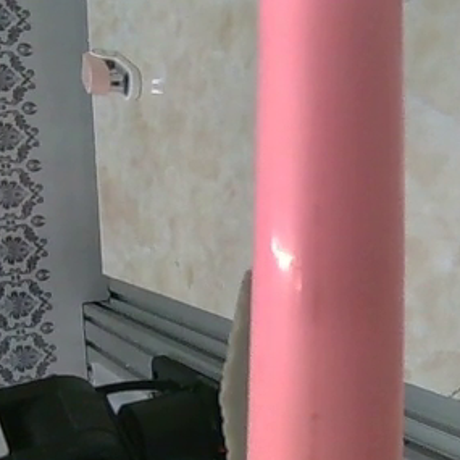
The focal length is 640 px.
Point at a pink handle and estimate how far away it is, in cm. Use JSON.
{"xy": [325, 418], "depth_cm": 5.0}
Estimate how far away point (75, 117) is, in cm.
69.8
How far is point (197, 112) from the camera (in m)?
0.450
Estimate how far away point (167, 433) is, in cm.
42.2
